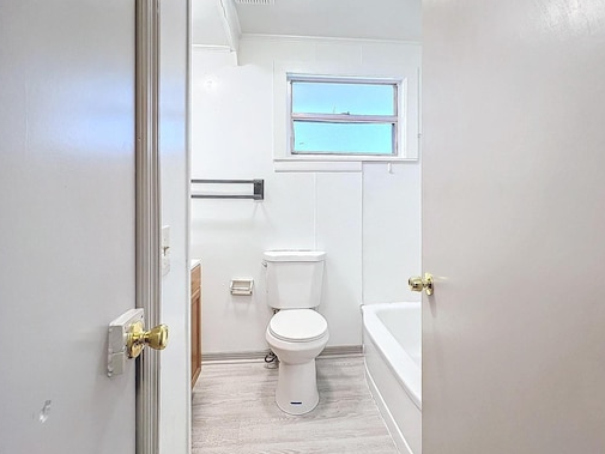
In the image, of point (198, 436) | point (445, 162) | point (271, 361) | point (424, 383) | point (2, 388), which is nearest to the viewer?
point (2, 388)

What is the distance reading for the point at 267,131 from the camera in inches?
91.8

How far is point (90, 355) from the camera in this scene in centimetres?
55

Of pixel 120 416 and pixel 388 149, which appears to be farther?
pixel 388 149

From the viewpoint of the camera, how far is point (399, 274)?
2.46 metres

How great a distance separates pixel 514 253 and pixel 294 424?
155 centimetres

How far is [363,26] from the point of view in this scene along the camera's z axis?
84.4 inches

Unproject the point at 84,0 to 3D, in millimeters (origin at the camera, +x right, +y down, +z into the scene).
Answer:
(-333, -348, 489)

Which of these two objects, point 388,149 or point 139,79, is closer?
point 139,79

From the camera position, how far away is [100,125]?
21.4 inches

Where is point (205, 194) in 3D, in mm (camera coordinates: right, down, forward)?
(-679, -235, 2314)

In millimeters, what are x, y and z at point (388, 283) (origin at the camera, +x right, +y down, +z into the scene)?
(647, 411, 2451)

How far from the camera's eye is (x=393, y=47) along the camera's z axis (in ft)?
7.63

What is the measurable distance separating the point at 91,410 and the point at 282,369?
1464 mm

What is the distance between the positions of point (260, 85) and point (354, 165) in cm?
89

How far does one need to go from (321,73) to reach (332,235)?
3.89ft

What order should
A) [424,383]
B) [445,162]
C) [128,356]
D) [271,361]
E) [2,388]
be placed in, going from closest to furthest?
[2,388] < [128,356] < [445,162] < [424,383] < [271,361]

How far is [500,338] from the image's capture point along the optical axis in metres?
0.73

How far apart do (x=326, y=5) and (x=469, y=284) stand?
1857mm

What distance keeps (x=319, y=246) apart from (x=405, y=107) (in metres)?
1.22

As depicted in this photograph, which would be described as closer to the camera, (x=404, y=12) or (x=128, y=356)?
(x=128, y=356)

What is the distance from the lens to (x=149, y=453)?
741mm

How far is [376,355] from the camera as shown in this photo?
6.37 feet
